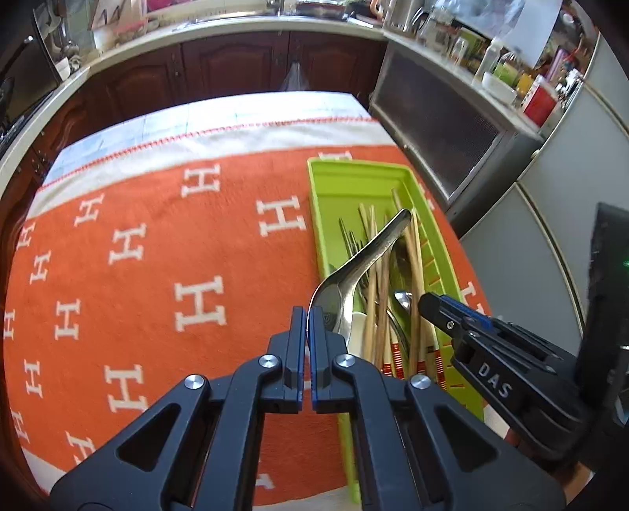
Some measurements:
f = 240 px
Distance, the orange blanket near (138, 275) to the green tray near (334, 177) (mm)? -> 226 millimeters
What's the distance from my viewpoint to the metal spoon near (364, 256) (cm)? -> 15.5 centimeters
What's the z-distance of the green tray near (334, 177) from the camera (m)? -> 0.247 meters
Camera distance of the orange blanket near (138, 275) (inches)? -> 7.7 inches
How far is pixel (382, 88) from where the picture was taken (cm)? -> 77.2 centimeters
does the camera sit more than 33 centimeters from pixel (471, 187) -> Yes
